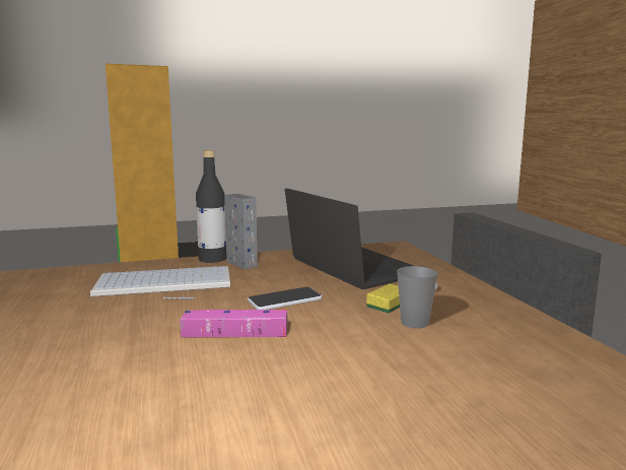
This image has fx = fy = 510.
1. How much more depth does the surface at (351,283) have than the sponge at (385,298) in centimetres?
16.9cm
2. How far away does the surface at (271,307) sit from the point where this was shot in centimetres?
106.4cm
3. Let me check the distance from the sponge at (385,298) to the surface at (271,307). In centimetres, please.
23.7cm
